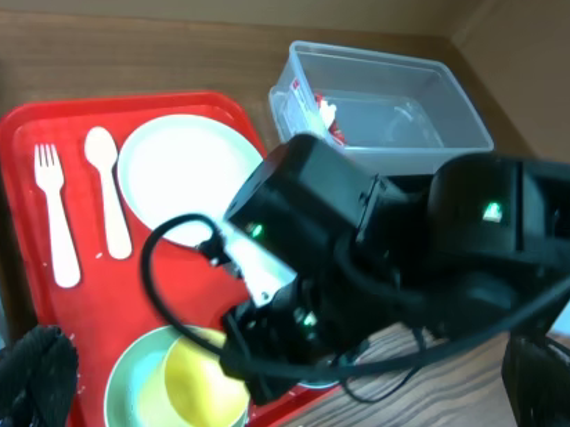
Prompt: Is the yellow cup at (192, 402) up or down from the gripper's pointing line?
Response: down

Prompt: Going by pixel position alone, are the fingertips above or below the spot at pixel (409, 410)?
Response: above

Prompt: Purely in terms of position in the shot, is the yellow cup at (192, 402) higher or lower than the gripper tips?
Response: lower

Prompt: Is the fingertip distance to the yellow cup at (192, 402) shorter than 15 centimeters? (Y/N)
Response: N

